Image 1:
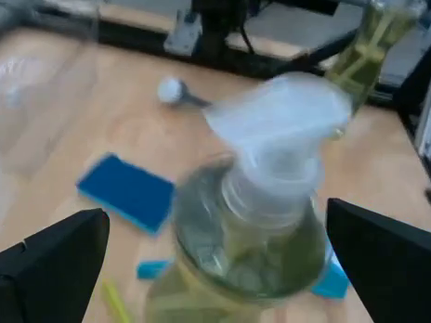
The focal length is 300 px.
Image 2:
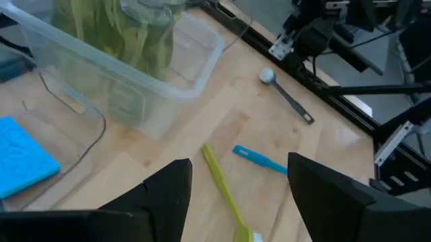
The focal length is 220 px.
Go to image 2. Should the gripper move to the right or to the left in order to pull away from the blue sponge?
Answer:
Right
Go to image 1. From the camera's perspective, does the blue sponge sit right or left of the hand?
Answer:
Left
